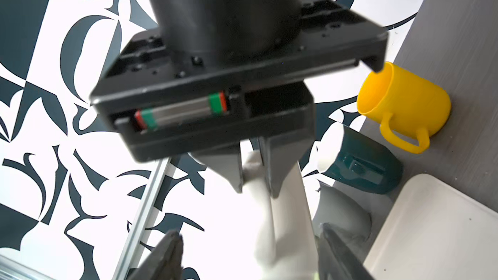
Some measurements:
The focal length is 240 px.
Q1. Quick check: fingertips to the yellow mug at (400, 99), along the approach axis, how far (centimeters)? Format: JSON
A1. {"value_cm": 22.9}

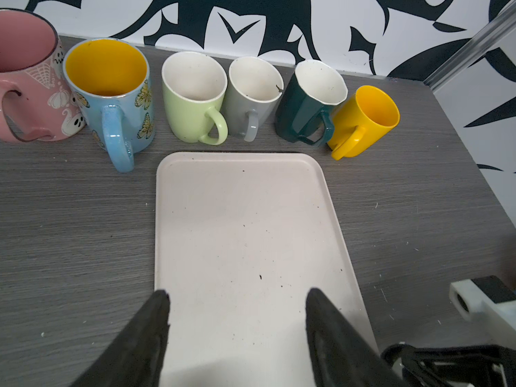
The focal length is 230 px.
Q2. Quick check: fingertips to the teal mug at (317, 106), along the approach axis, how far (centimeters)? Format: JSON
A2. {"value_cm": 26.7}

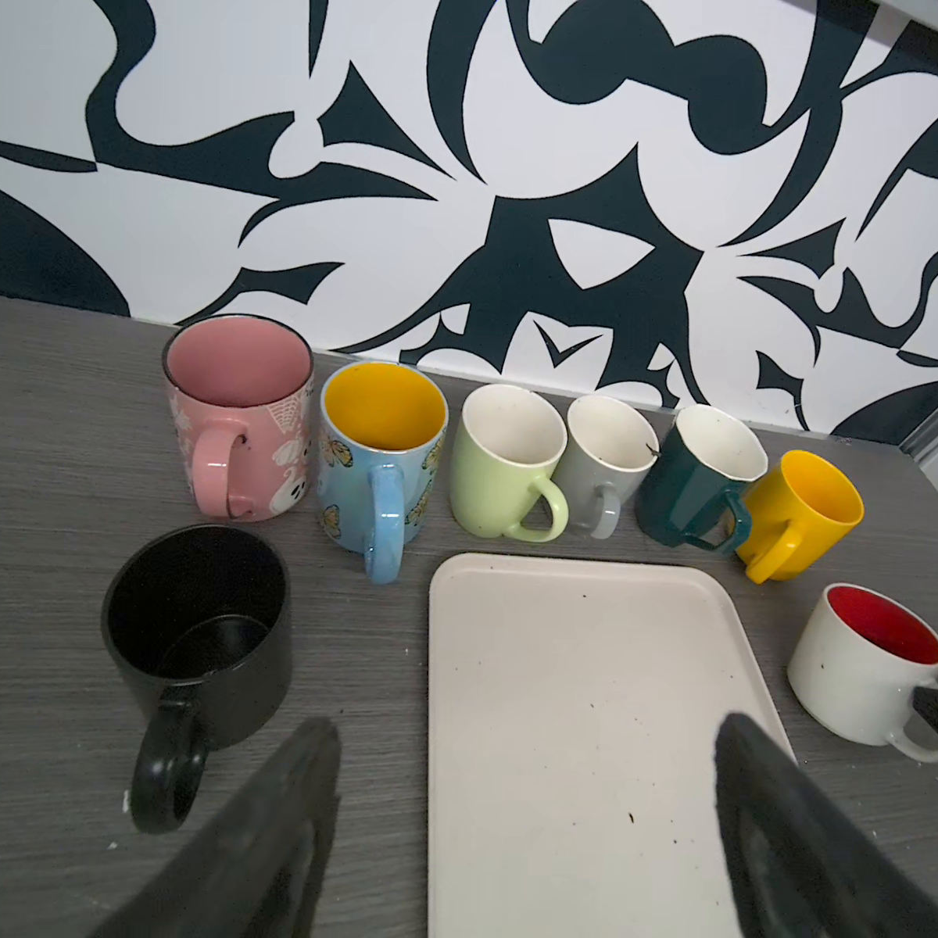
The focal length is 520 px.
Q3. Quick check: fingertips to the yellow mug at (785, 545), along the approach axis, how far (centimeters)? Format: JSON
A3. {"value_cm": 29.7}

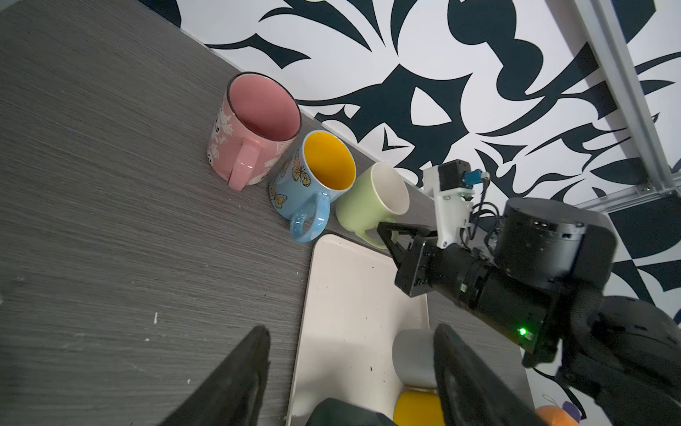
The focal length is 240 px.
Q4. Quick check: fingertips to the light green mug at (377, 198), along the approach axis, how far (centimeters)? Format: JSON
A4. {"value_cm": 24.5}

